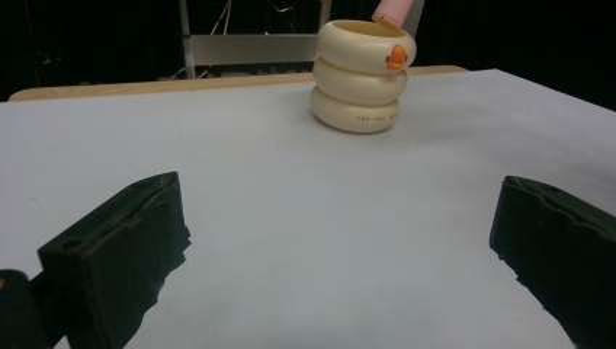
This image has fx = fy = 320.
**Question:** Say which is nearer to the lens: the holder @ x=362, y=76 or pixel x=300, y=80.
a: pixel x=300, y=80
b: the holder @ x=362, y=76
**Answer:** b

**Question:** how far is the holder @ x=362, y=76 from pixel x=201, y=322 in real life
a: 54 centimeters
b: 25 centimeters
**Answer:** b

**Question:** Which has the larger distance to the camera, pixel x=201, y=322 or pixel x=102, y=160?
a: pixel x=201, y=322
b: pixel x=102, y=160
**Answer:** b

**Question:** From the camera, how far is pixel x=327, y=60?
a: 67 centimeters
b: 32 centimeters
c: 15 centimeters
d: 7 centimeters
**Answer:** b

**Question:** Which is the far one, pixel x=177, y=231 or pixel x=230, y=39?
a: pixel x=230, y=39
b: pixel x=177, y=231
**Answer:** a

